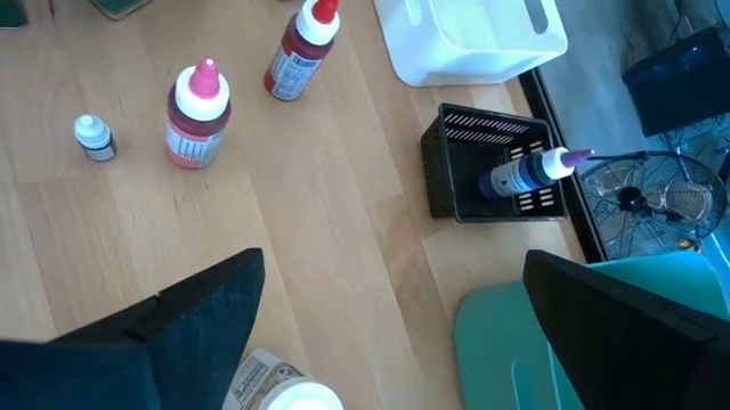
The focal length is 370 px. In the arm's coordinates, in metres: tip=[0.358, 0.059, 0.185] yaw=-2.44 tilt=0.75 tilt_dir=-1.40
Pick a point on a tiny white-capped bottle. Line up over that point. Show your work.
Tiny white-capped bottle: pixel (92, 132)
Where the gripper would land: (263, 288)
Offset right in the image ≈ -0.117 m
Offset up in the image ≈ 0.087 m
Image right, in the arm's axes = (cos(yaw), sin(yaw)) = (cos(-2.44), sin(-2.44)) = (-0.764, -0.645)
Image up, in the arm's axes = (-sin(yaw), cos(yaw)) = (0.645, -0.764)
Move = offset right · image right + offset up · image up = -0.117 · (-0.764, -0.645) + 0.087 · (0.645, -0.764) = (0.146, 0.009) m
Goal = tip + move = (0.358, 0.059) + (0.146, 0.009) = (0.504, 0.068) m
Distance to move = √(0.146² + 0.009²) = 0.146 m
Lined up before the move (within 0.02 m)? 0.146 ≥ 0.02, so no
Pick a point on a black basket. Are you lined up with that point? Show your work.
Black basket: pixel (475, 138)
Where the gripper would land: (263, 288)
Offset right in the image ≈ 0.215 m
Offset up in the image ≈ 0.168 m
Image right, in the arm's axes = (cos(yaw), sin(yaw)) = (cos(-2.44), sin(-2.44)) = (-0.764, -0.645)
Image up, in the arm's axes = (-sin(yaw), cos(yaw)) = (0.645, -0.764)
Move = offset right · image right + offset up · image up = 0.215 · (-0.764, -0.645) + 0.168 · (0.645, -0.764) = (-0.056, -0.267) m
Goal = tip + move = (0.358, 0.059) + (-0.056, -0.267) = (0.302, -0.208) m
Distance to move = √((-0.056)² + (-0.267)²) = 0.273 m
Lined up (within 0.02 m)? 0.273 ≥ 0.02, so no
